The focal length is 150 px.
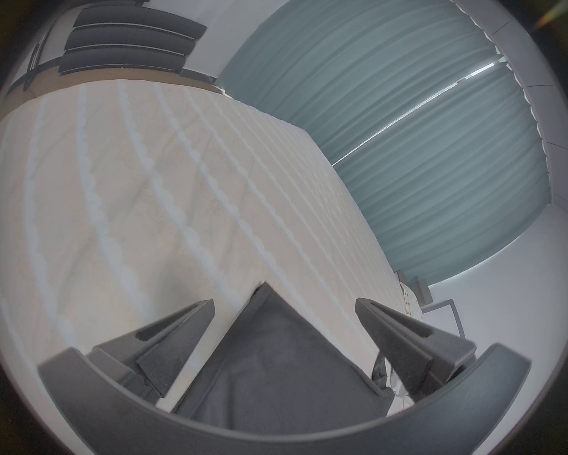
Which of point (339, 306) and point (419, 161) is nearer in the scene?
point (339, 306)

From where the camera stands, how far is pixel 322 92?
106.3 cm

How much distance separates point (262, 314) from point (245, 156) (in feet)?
0.98

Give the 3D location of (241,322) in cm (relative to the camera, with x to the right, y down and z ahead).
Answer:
(-4.5, 10.4, 14.8)

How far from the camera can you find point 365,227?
93.2cm

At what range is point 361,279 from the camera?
471mm

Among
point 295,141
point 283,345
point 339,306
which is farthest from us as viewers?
point 295,141

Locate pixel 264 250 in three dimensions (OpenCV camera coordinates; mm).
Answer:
(-28, 36, 231)

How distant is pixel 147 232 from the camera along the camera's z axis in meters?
0.12

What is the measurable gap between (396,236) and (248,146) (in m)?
1.54

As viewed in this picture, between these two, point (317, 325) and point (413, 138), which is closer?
point (317, 325)

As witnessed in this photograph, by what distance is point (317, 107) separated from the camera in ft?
3.72

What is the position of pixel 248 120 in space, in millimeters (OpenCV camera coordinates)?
(-110, -332, 413)

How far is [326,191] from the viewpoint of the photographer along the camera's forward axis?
61.6 centimetres

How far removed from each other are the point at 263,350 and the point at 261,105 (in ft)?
6.15

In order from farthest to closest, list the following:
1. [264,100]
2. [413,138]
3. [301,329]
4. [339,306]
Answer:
[264,100], [413,138], [339,306], [301,329]

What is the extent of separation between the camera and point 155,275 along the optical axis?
0.12 metres

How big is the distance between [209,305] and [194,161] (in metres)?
0.21

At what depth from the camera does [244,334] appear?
14.4 centimetres

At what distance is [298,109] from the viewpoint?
121.1 centimetres

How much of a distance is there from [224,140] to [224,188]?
0.445 feet

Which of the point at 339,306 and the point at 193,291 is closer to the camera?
the point at 193,291

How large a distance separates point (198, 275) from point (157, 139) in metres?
0.21
